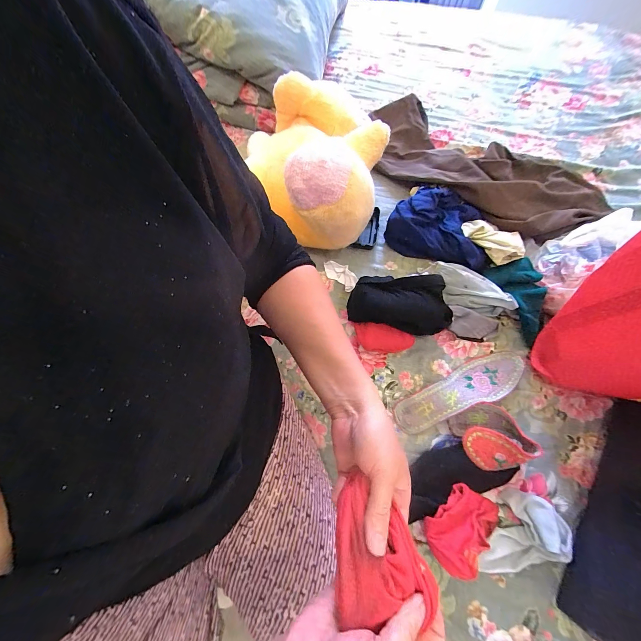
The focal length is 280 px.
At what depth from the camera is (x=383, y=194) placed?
0.662 metres

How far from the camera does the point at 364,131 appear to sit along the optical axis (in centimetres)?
51.7

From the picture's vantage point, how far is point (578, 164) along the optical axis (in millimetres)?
690

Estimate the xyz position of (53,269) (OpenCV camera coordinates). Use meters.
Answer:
(-0.153, -0.029, 0.161)

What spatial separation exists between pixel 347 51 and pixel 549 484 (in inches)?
46.42

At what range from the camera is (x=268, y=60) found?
25.36 inches

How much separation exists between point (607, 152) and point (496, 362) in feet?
2.320

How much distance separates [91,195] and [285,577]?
413 millimetres

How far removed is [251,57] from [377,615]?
942 mm

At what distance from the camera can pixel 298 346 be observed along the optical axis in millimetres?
311

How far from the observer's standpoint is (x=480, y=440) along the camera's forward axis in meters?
0.396

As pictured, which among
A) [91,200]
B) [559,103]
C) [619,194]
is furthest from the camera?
[559,103]

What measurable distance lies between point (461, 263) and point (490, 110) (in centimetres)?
58.7

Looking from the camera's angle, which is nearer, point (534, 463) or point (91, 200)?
point (91, 200)

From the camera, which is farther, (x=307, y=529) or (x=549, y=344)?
(x=549, y=344)

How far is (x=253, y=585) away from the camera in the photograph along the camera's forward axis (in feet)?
1.084

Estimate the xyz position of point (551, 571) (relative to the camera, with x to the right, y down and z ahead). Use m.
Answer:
(0.321, 0.349, 0.390)

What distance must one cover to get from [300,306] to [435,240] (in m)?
0.360

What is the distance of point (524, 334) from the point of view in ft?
1.647

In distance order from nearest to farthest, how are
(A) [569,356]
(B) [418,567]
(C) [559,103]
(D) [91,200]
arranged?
(D) [91,200]
(B) [418,567]
(A) [569,356]
(C) [559,103]

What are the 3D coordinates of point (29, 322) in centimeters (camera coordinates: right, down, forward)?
(-16.8, 0.1, 16.2)

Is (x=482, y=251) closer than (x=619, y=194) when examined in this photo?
Yes

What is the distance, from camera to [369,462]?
249 millimetres
